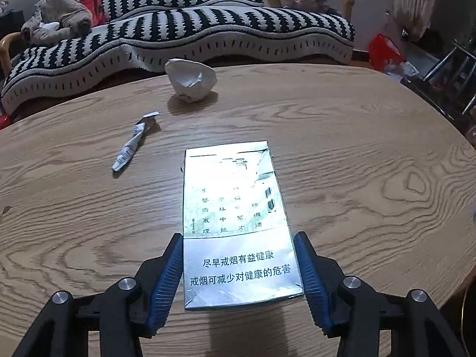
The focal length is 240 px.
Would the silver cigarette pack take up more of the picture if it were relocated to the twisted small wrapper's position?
no
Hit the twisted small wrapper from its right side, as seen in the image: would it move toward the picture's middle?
no
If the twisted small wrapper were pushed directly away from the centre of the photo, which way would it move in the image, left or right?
left
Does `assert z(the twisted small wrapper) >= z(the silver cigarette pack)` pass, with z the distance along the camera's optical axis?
yes
